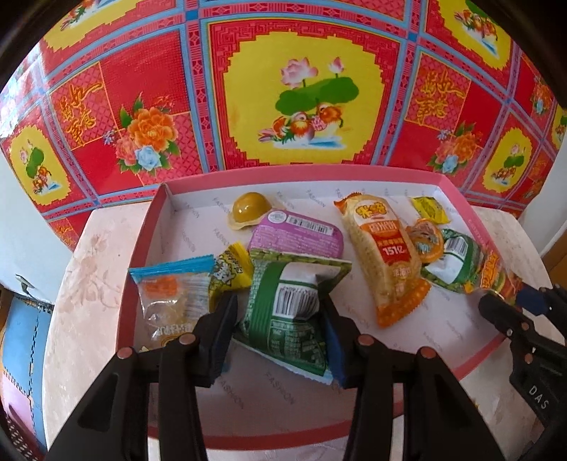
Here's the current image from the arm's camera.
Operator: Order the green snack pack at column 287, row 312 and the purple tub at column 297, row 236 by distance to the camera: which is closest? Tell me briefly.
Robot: The green snack pack is closer to the camera.
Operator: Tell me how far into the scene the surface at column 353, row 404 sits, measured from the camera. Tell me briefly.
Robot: Looks like 8.9 centimeters.
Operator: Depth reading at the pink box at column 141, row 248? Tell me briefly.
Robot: Its depth is about 11.8 centimeters.
